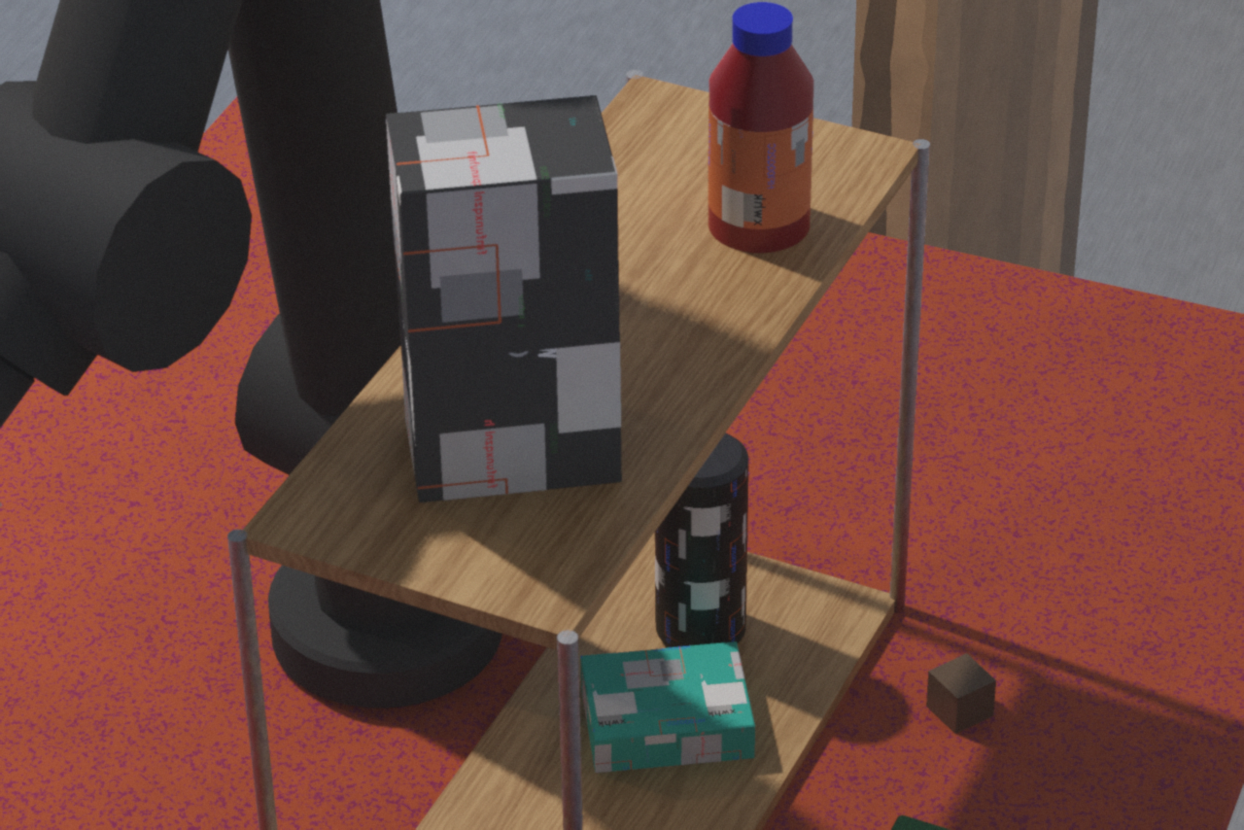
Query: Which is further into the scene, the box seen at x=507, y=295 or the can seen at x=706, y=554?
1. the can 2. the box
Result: 1.
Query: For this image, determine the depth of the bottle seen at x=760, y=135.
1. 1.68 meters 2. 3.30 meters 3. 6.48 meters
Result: 1.
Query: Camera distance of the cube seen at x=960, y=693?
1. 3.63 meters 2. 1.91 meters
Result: 2.
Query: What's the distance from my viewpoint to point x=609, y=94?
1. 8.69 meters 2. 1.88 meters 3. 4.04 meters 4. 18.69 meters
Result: 3.
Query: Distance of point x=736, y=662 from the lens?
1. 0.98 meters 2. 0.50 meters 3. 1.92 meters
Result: 3.
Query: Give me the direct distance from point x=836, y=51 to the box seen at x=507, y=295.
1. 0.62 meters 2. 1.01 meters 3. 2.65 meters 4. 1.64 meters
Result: 3.
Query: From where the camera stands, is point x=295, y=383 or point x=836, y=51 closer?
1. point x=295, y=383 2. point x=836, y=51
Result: 1.
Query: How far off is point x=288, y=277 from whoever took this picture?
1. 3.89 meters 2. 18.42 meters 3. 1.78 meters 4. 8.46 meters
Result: 3.
